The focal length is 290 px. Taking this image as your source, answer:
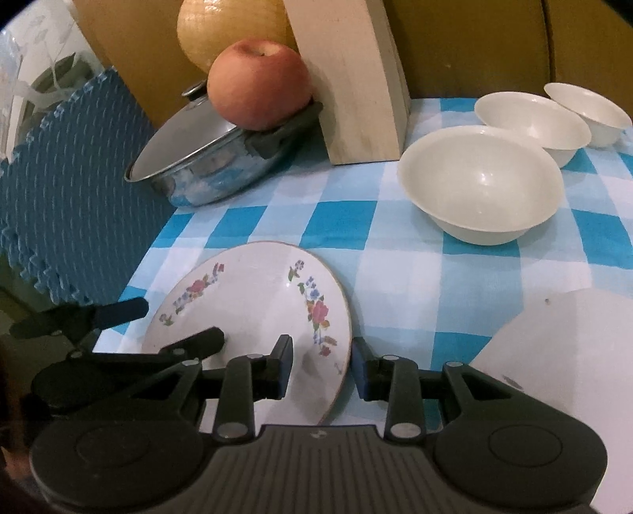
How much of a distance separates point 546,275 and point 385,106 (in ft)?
0.616

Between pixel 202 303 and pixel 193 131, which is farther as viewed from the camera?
pixel 193 131

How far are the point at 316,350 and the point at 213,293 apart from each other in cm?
10.1

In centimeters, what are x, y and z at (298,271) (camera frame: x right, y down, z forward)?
(-1.3, -0.2, 18.5)

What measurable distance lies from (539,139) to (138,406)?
0.348 meters

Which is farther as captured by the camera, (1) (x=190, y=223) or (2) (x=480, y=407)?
(1) (x=190, y=223)

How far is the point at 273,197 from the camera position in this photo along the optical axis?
29.0 cm

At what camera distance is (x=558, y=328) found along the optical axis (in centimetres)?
11.7

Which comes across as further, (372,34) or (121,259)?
(121,259)

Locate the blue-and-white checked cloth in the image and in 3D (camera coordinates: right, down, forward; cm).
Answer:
(395, 276), at (5.0, 0.1, 18.9)

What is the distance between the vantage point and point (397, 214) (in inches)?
8.67

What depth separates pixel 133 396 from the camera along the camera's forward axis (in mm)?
63

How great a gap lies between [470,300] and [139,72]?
0.674m

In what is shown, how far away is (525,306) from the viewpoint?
0.144 metres

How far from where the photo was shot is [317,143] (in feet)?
1.077

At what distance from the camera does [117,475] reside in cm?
3.5

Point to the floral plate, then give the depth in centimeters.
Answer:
[253, 300], 19.4 centimeters

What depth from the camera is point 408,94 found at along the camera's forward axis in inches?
12.45

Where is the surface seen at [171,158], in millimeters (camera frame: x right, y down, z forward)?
(-184, -145, 315)
